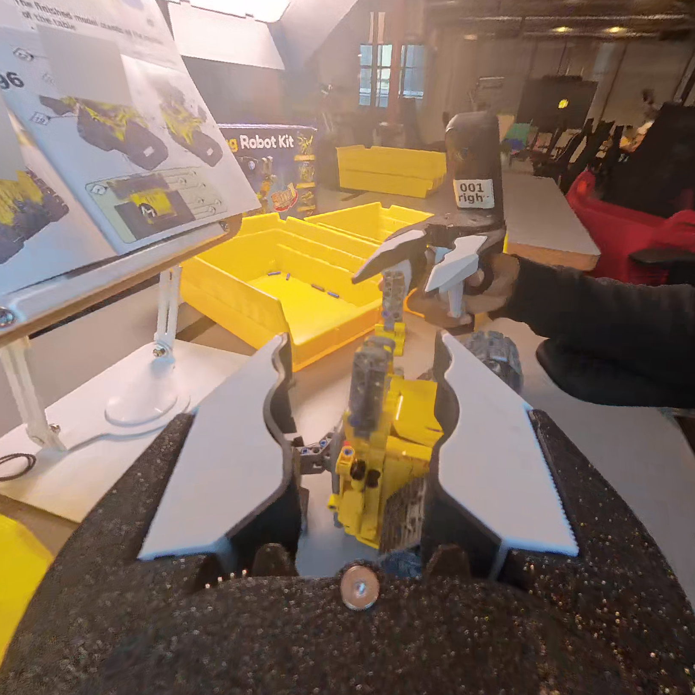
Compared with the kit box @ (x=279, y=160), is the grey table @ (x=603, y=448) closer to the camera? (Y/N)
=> Y.
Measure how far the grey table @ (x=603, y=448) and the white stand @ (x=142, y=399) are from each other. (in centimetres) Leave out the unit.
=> 46.4
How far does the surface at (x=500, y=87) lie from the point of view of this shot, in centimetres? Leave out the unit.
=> 473.5
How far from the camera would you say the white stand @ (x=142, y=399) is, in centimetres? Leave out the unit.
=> 35.8
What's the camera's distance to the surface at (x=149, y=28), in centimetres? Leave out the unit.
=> 32.8
